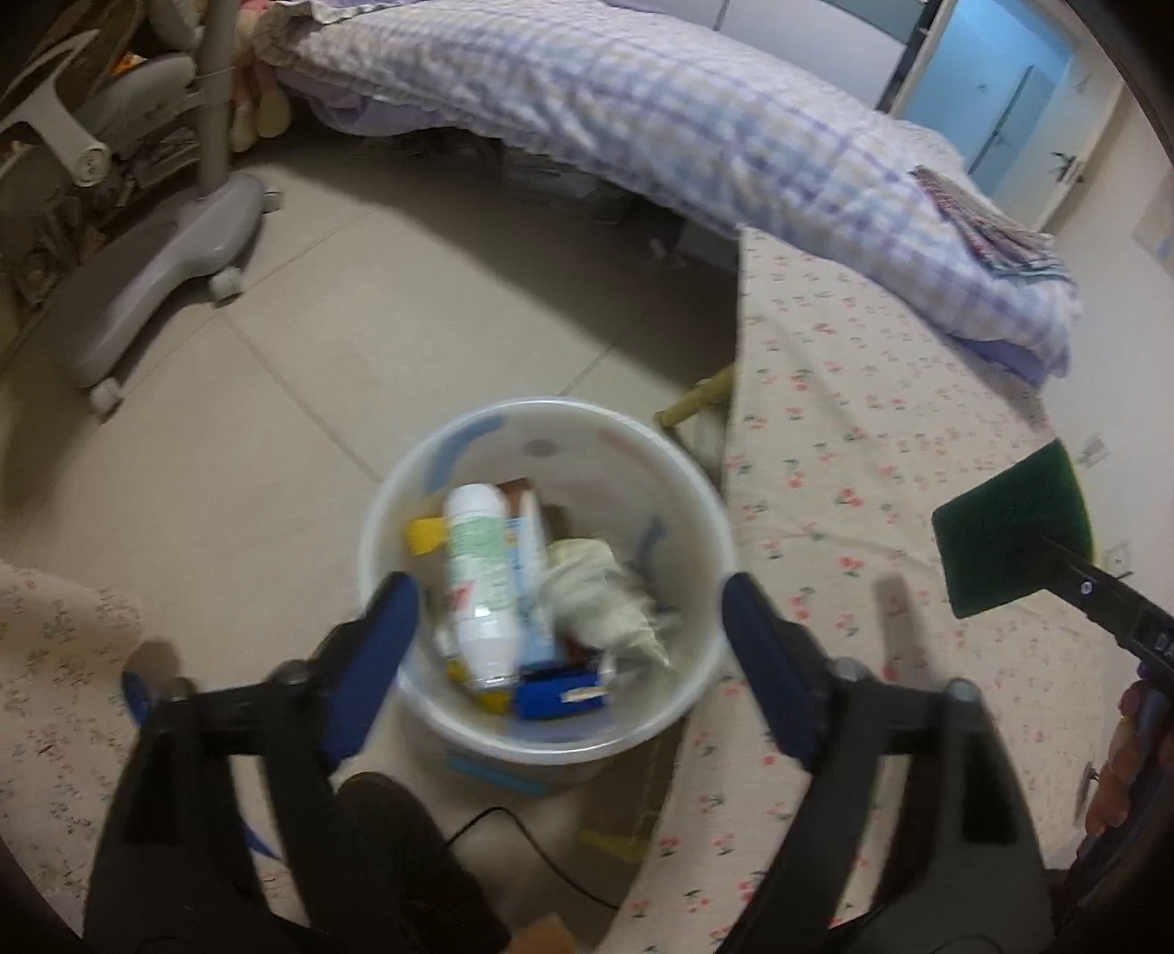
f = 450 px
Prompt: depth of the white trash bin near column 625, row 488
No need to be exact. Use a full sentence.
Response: The camera's distance to the white trash bin near column 625, row 488 comes out to 283 mm.

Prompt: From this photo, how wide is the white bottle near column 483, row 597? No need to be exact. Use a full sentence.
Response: The estimated width of the white bottle near column 483, row 597 is 32 mm.

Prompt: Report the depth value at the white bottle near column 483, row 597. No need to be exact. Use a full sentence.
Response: Measured from the camera, the white bottle near column 483, row 597 is 217 mm away.

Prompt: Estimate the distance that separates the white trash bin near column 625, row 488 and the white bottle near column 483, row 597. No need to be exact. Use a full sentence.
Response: In the real scene, the white trash bin near column 625, row 488 and the white bottle near column 483, row 597 are separated by 115 mm, point to point.

